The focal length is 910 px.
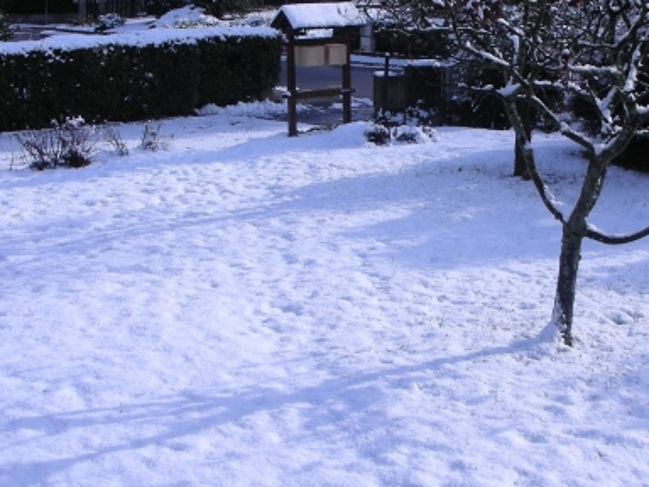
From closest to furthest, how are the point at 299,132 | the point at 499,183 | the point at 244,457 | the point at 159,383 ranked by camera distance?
the point at 244,457
the point at 159,383
the point at 499,183
the point at 299,132

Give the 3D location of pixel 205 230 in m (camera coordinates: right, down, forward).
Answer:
(-1.21, -0.14, 9.41)

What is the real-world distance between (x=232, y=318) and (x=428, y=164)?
6.20 m

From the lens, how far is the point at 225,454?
4.89 m

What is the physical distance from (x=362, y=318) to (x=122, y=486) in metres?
2.65

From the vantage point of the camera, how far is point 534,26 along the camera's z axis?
6307 mm

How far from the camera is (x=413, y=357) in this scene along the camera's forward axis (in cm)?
613

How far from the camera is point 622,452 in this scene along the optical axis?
486 centimetres

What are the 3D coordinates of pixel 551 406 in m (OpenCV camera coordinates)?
(1.34, 0.95, 5.41)

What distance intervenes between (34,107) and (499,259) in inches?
372

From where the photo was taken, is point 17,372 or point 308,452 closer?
point 308,452

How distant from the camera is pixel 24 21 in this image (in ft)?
145

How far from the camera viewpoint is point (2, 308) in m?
7.14

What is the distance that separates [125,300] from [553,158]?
7.37 meters

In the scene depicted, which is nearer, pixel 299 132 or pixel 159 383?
pixel 159 383

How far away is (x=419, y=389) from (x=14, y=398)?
2.40 m

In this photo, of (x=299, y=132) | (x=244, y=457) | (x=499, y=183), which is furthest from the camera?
(x=299, y=132)

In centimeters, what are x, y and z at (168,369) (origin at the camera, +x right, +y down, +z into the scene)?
(-99, 80, 598)

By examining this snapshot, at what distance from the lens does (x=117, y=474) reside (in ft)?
15.4

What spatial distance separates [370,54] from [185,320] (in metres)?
23.7

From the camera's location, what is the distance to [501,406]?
213 inches

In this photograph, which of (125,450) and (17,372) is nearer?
(125,450)

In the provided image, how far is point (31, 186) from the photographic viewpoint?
445 inches
